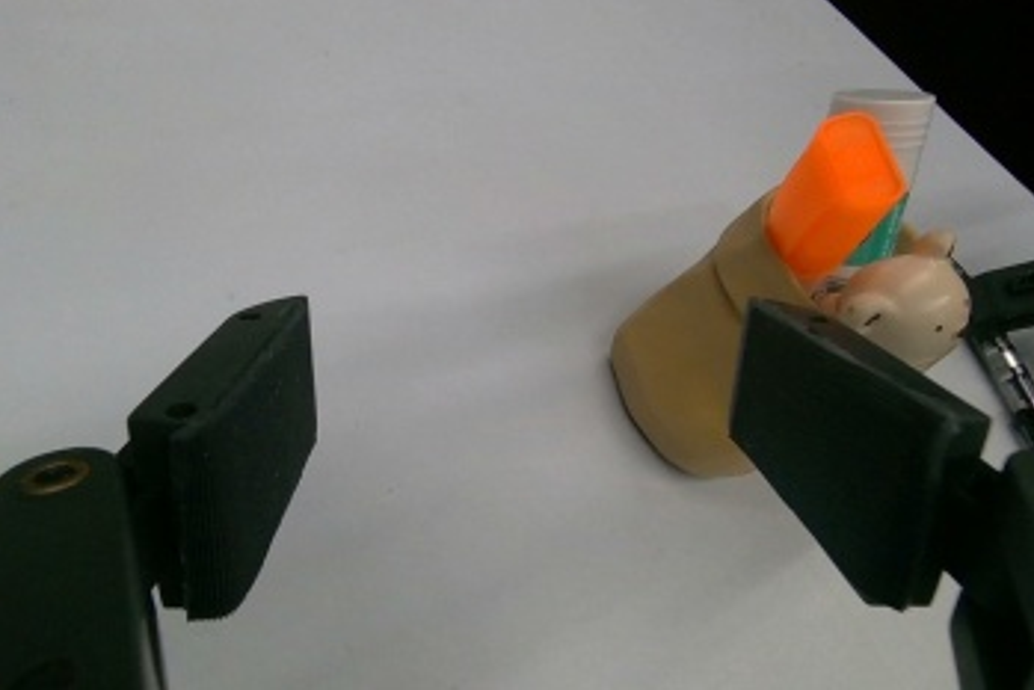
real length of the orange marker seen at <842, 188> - 4 cm
